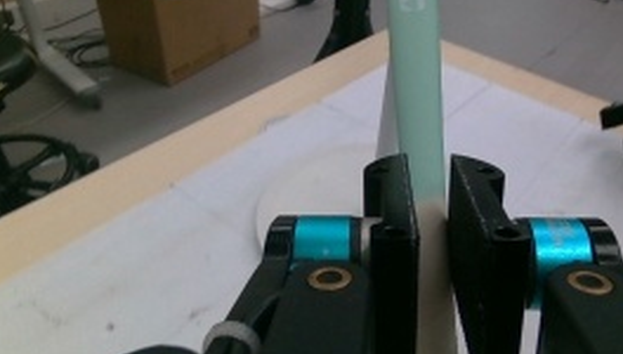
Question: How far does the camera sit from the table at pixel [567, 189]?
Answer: 49.1 centimetres from the camera.

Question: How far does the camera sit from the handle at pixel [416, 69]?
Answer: 12.1 centimetres from the camera.

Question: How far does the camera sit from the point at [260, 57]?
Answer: 204.7 centimetres from the camera.

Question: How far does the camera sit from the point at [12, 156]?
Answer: 142.6 centimetres from the camera.

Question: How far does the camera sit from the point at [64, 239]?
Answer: 44.2 centimetres from the camera.

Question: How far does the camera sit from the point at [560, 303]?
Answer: 6.4 centimetres from the camera.

